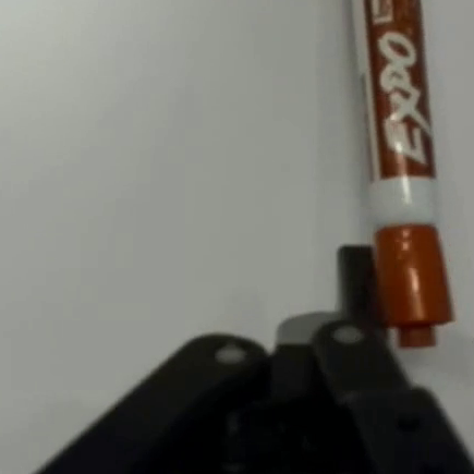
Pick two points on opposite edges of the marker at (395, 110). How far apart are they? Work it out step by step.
Physical size ~ 1.4 cm
Endpoints: (367, 113), (428, 108)
Apparent size = sqrt((428 - 367)**2 + (113 - 108)**2) = 61 px
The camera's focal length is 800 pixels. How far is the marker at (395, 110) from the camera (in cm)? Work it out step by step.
Distance from the camera = focal length * physical size / apparent size = 800 * 1.4 / 61 = 18.4 cm
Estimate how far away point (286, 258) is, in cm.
20.9
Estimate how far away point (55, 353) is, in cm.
19.4
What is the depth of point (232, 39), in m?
0.208
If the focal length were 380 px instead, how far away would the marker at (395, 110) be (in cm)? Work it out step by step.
Distance from the camera = focal length * physical size / apparent size = 380 * 1.4 / 61 = 8.7 cm
